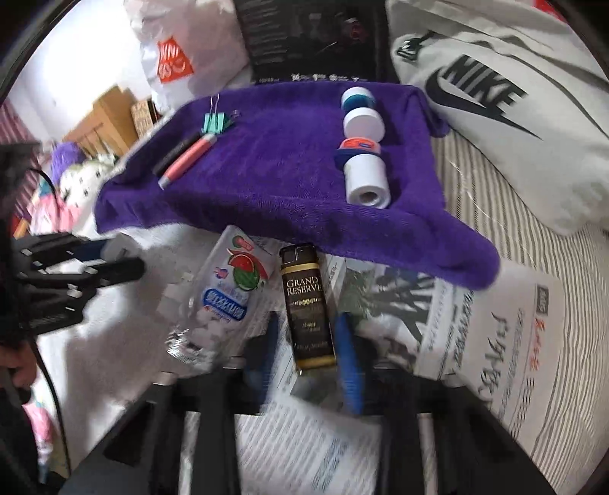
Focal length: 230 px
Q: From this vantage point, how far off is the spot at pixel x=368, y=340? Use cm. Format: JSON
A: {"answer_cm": 9.0}
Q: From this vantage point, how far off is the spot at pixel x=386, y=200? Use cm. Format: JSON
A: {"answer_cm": 14.3}
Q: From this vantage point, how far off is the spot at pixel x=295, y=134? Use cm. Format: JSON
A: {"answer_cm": 21.9}
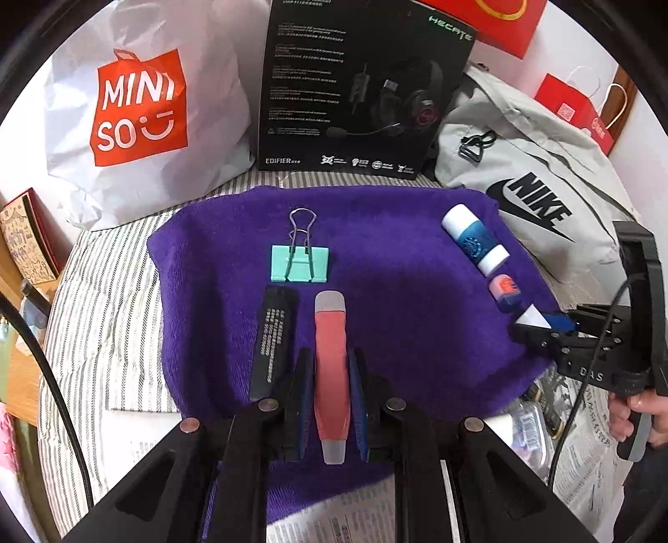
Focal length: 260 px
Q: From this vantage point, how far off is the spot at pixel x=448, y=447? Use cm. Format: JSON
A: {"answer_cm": 6.2}
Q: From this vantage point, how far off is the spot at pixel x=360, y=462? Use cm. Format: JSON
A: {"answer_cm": 12.9}
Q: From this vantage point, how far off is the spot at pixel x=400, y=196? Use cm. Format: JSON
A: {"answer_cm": 23.3}
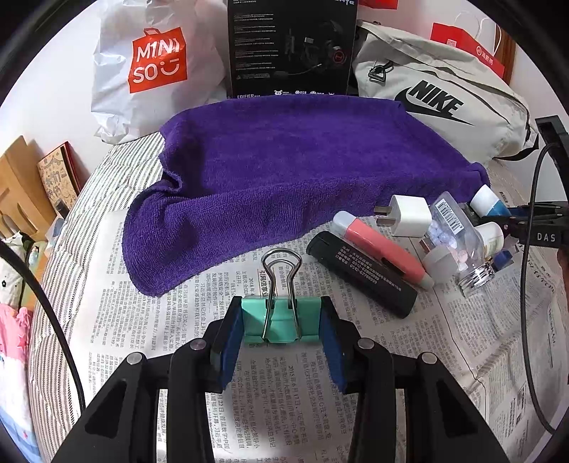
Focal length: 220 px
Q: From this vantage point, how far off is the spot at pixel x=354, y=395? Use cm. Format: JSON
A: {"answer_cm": 9.2}
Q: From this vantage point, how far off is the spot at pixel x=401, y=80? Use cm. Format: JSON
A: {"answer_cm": 25.1}
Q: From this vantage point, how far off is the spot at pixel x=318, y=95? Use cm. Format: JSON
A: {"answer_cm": 25.9}
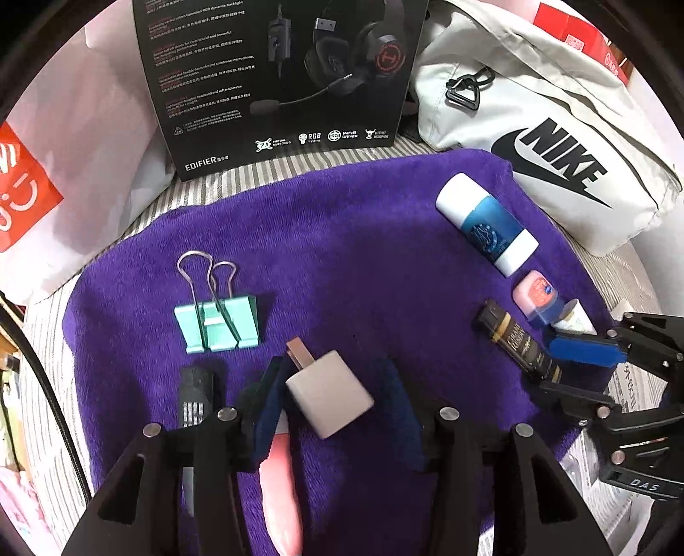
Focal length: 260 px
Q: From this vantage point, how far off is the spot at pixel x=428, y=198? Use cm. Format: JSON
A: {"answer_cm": 18.0}
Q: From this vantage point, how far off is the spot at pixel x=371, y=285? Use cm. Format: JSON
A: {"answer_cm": 15.1}
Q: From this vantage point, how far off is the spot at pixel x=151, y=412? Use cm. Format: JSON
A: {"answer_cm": 10.7}
